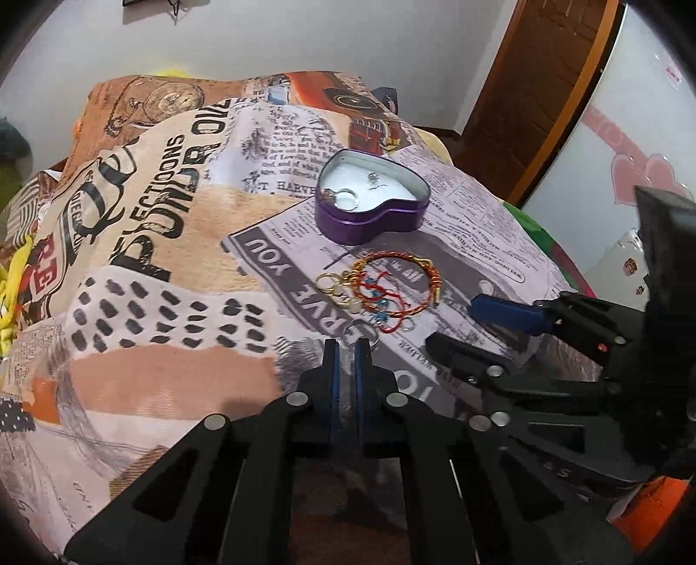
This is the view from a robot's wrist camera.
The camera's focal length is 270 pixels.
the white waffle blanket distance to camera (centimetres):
not in view
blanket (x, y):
(174, 244)
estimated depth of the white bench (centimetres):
not in view
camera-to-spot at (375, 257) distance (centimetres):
19.7
